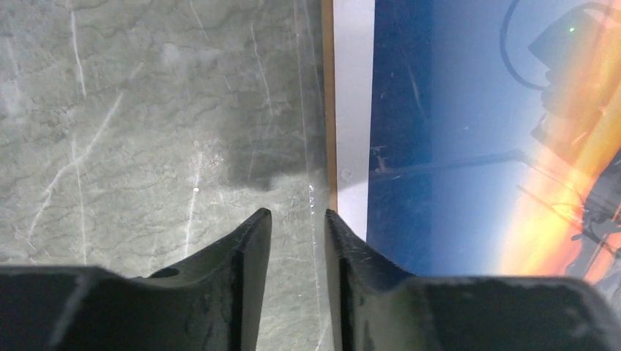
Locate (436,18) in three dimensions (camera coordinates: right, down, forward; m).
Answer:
(0.053, -0.066, 0.130)

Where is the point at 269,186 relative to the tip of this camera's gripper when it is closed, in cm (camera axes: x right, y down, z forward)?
(-1.5, -1.3, 1.4)

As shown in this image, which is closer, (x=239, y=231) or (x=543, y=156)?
(x=239, y=231)

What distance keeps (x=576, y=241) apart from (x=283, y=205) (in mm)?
202

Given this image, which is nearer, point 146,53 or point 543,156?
point 146,53

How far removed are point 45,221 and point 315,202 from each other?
0.137 meters

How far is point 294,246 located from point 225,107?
8.9 cm

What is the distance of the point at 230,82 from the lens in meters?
0.135

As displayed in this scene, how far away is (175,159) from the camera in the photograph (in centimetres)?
14.9

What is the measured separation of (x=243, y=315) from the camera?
0.080 metres

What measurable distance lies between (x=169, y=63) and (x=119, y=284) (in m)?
0.116

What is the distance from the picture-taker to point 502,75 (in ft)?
0.481

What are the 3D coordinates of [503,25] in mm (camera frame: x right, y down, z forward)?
(84, -66, 135)

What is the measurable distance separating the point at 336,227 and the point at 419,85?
0.256ft

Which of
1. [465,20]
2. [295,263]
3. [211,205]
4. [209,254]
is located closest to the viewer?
[209,254]

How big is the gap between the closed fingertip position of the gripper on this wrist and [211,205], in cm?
4.8

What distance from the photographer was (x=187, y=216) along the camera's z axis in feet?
0.543

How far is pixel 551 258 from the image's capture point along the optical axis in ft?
0.711

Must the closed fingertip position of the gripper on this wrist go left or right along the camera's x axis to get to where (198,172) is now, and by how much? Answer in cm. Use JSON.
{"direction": "left", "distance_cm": 4.8}

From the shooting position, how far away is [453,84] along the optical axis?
0.146 meters

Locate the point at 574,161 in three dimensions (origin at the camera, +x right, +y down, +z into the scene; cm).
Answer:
(15.0, -0.9, 17.7)

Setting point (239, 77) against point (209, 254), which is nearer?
point (209, 254)

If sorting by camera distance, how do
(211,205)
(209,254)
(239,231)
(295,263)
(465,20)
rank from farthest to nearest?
(295,263) > (211,205) > (465,20) > (239,231) > (209,254)

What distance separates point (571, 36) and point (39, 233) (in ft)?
0.897

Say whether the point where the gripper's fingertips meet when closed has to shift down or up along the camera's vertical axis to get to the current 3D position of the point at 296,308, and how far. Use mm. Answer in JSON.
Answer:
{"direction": "down", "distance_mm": 72}

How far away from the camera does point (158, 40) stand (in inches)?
4.86

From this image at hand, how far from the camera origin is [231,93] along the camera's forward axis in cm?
13.7
